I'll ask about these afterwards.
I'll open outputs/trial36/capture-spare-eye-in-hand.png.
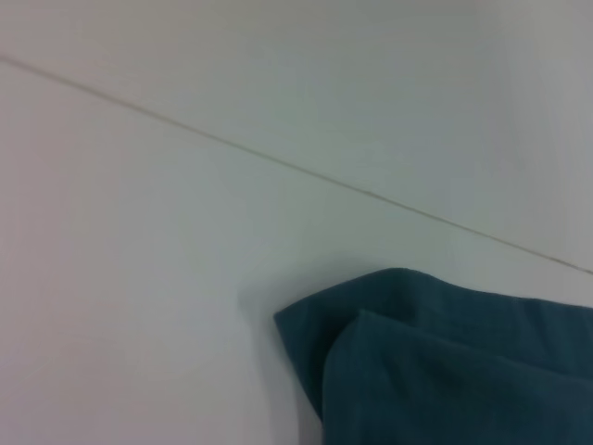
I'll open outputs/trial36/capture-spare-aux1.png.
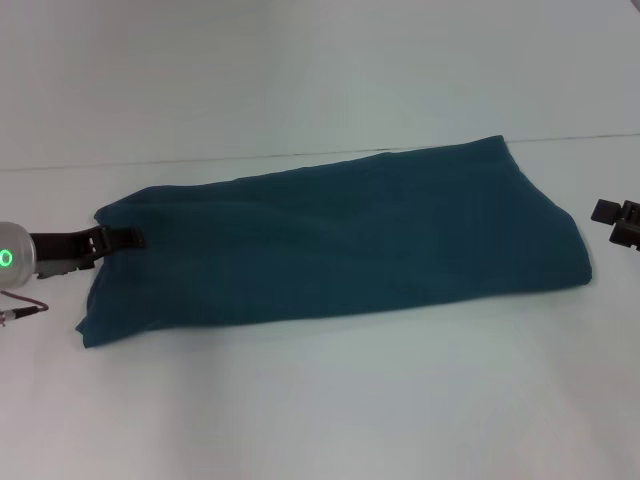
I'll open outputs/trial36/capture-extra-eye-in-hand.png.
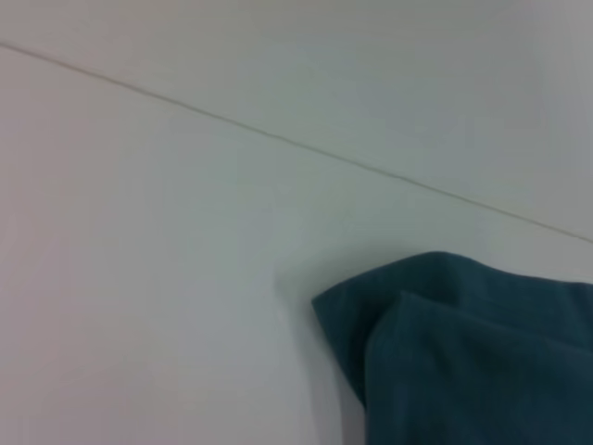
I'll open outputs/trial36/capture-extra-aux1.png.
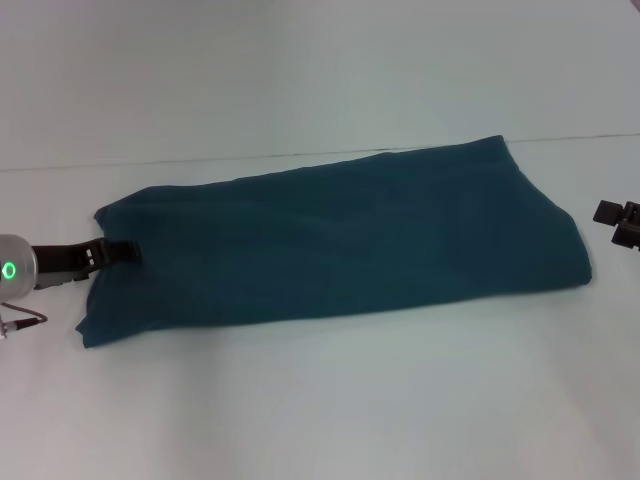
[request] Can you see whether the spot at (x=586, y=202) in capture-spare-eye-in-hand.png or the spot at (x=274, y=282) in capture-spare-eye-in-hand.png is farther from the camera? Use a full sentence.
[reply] Checking the spot at (x=586, y=202) in capture-spare-eye-in-hand.png against the spot at (x=274, y=282) in capture-spare-eye-in-hand.png, the farther from the camera turns out to be the spot at (x=586, y=202) in capture-spare-eye-in-hand.png.
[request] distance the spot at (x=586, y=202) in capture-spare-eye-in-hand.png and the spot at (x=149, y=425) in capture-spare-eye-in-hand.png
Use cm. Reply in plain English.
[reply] Straight-line distance, the spot at (x=586, y=202) in capture-spare-eye-in-hand.png to the spot at (x=149, y=425) in capture-spare-eye-in-hand.png: 37.6 cm.
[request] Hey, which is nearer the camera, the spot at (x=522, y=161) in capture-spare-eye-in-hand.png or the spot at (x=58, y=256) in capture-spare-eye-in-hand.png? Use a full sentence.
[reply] Of the spot at (x=522, y=161) in capture-spare-eye-in-hand.png and the spot at (x=58, y=256) in capture-spare-eye-in-hand.png, the lower depth value goes to the spot at (x=58, y=256) in capture-spare-eye-in-hand.png.
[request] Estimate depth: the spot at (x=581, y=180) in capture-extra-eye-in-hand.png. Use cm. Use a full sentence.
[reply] Along the camera's viewing axis, the spot at (x=581, y=180) in capture-extra-eye-in-hand.png is 39.5 cm out.
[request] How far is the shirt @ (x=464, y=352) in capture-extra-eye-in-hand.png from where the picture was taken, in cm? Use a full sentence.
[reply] The depth of the shirt @ (x=464, y=352) in capture-extra-eye-in-hand.png is 23.5 cm.
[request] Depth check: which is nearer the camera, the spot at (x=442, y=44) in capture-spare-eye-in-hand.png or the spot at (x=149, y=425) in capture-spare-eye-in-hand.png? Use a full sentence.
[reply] Of the spot at (x=442, y=44) in capture-spare-eye-in-hand.png and the spot at (x=149, y=425) in capture-spare-eye-in-hand.png, nearest the camera position is the spot at (x=149, y=425) in capture-spare-eye-in-hand.png.
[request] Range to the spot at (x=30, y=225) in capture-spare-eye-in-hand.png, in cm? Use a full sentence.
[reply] The estimated depth of the spot at (x=30, y=225) in capture-spare-eye-in-hand.png from the camera is 22.3 cm.
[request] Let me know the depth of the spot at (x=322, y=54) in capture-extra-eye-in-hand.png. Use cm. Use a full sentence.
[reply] The distance between the lens and the spot at (x=322, y=54) in capture-extra-eye-in-hand.png is 36.3 cm.
